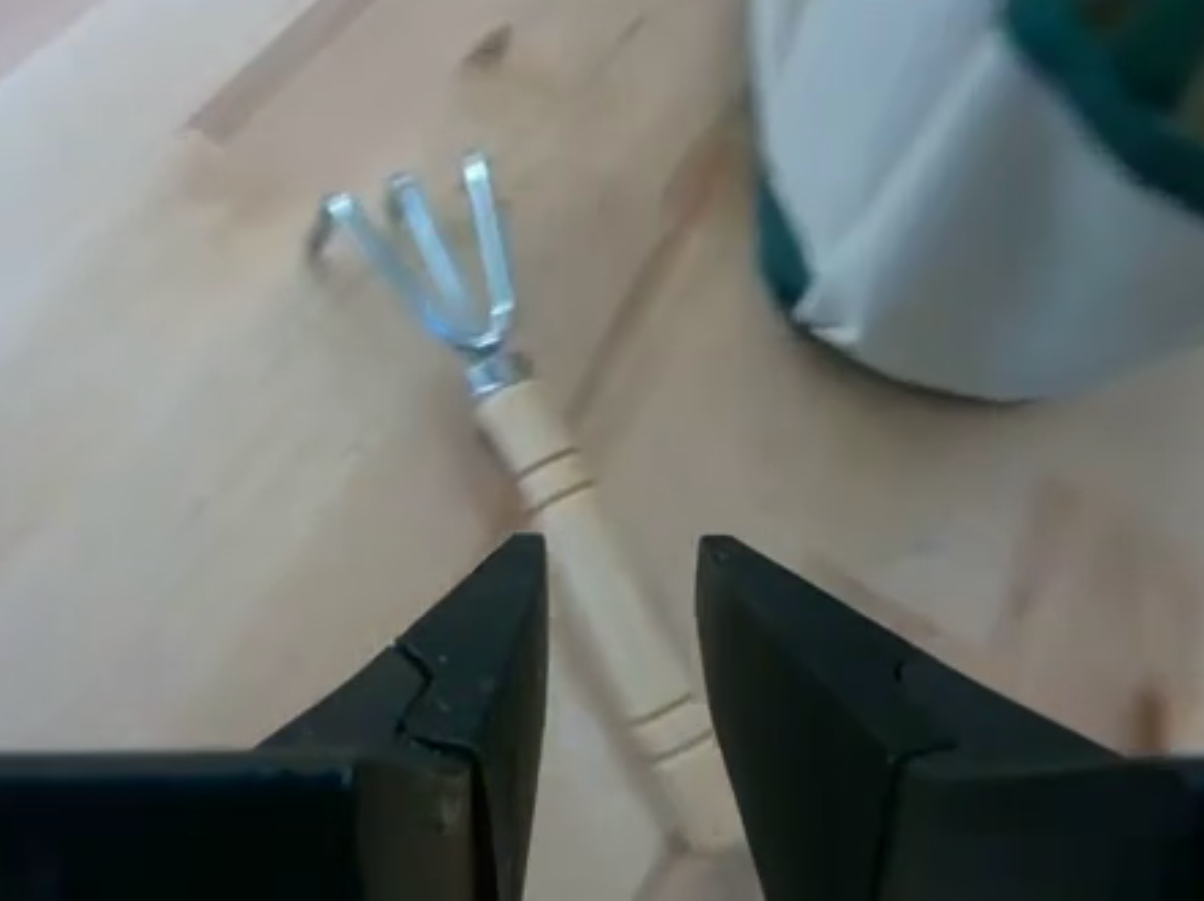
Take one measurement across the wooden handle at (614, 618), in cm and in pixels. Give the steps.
True size ≈ 9.2 cm
Opposite edges: (500, 391), (728, 846)
Size in pixels = sqrt((728 - 500)^2 + (846 - 391)^2) = 509 px
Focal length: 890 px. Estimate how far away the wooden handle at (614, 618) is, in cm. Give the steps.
Depth = focal length * true size / size in pixels = 890 * 9.2 / 509 = 16.1 cm
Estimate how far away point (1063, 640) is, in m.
0.188
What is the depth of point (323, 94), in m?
0.228
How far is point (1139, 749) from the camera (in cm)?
17.9
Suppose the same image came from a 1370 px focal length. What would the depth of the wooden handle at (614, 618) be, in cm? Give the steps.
Depth = focal length * true size / size in pixels = 1370 * 9.2 / 509 = 24.8 cm
